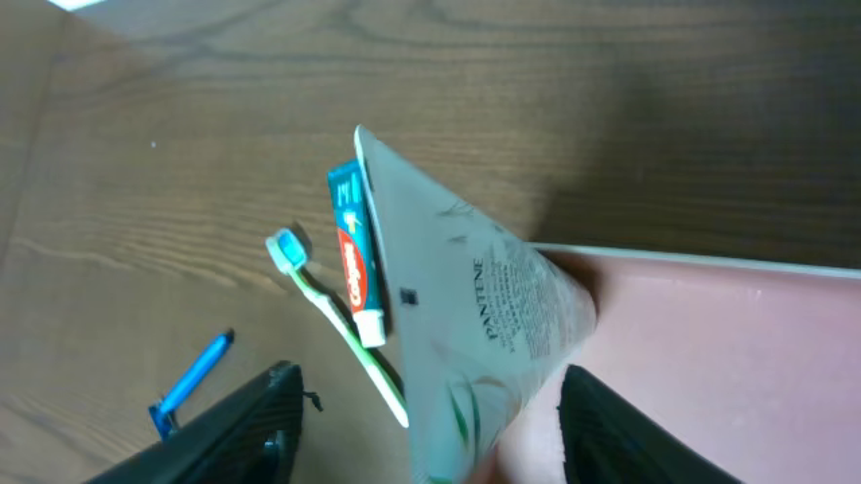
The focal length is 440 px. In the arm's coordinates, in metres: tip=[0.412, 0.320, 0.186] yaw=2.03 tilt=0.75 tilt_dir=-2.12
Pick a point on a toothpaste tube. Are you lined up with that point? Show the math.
Toothpaste tube: at (345, 176)
Spot straight below the gripper: (569, 352)
Offset right in the image ≈ -0.164 m
Offset up in the image ≈ 0.131 m
Image right, in the arm's axes = (cos(yaw), sin(yaw)) = (cos(2.03), sin(2.03)) = (-0.443, 0.896)
Image up, in the arm's axes = (-sin(yaw), cos(yaw)) = (-0.896, -0.443)
Move = offset right × image right + offset up × image up = -0.164 × (-0.443, 0.896) + 0.131 × (-0.896, -0.443) = (-0.045, -0.205) m
Target = tip + move = (0.412, 0.320) + (-0.045, -0.205) = (0.367, 0.115) m
Length of the move = √((-0.045)² + (-0.205)²) = 0.210 m
Lined up (within 0.02 m)? 0.210 ≥ 0.02, so no
